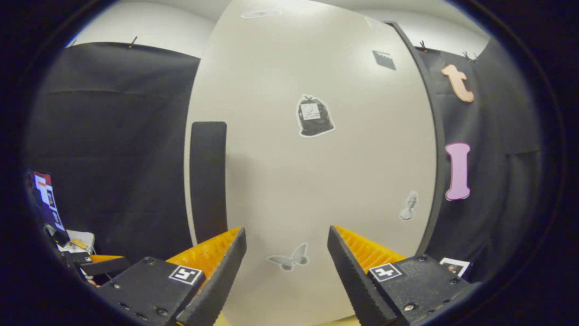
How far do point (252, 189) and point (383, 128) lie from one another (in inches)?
7.20

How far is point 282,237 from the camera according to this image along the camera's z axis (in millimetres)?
175

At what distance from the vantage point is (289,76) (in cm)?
18.6

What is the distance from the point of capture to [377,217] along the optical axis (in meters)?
0.194

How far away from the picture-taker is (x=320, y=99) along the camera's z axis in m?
0.189

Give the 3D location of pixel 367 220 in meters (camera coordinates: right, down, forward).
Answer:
(0.099, 0.081, 0.191)

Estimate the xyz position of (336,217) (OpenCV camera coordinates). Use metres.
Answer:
(0.055, 0.071, 0.185)

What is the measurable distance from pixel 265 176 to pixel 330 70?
175 mm

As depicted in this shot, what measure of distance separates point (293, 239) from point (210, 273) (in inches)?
4.66

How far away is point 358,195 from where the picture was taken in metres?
0.190

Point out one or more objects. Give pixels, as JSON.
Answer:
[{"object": "handle", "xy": [208, 180]}]

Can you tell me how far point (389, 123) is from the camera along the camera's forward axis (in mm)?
203

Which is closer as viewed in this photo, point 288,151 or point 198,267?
point 198,267

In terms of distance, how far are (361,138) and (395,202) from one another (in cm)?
11.1

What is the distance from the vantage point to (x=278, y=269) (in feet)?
0.565

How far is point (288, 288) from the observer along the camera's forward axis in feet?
0.568

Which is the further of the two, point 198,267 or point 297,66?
point 297,66
